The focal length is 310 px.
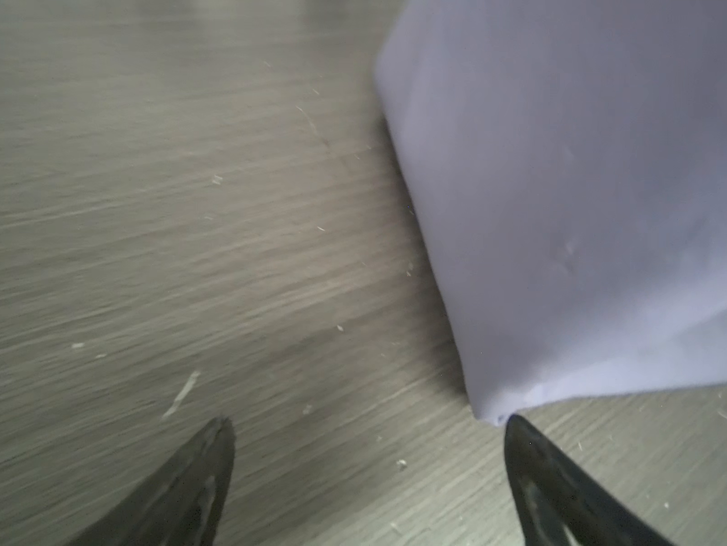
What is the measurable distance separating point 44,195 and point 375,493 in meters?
0.24

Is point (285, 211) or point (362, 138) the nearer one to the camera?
point (285, 211)

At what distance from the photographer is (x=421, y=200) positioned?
190mm

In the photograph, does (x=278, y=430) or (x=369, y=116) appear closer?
(x=278, y=430)

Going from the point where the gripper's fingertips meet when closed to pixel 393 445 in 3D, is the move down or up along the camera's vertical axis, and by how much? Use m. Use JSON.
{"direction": "down", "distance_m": 0.034}

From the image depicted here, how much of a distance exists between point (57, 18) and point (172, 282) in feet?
0.82

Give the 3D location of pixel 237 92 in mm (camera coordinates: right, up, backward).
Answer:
(-100, 135, -237)

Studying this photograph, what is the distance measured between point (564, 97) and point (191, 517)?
0.16 metres

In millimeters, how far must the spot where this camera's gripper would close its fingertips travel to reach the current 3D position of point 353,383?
70

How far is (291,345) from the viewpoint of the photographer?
0.17 meters

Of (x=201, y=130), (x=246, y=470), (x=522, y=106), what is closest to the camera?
(x=522, y=106)

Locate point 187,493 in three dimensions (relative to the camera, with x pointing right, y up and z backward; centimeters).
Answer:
(-4.3, -5.0, -7.6)

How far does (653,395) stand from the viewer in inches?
7.67

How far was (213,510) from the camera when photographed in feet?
0.29

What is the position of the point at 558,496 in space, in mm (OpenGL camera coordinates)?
(44, -47, -71)

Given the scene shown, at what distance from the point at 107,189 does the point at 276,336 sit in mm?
138

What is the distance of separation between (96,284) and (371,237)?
15.8 centimetres

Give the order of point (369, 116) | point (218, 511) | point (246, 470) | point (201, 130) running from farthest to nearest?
point (369, 116) → point (201, 130) → point (246, 470) → point (218, 511)

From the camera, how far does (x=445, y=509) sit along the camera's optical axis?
0.15 meters

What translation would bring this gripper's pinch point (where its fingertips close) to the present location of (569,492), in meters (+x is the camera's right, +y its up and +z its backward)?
(0.045, 0.003, 0.029)

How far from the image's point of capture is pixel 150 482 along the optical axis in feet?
0.23

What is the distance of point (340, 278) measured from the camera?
18.9 cm

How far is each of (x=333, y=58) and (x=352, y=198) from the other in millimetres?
151

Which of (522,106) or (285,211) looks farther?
(285,211)

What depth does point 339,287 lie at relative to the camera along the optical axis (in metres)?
0.19

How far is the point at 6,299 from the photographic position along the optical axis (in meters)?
0.15

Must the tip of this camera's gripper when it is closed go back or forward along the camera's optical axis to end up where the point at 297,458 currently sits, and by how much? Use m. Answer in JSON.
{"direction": "forward", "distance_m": 0.051}
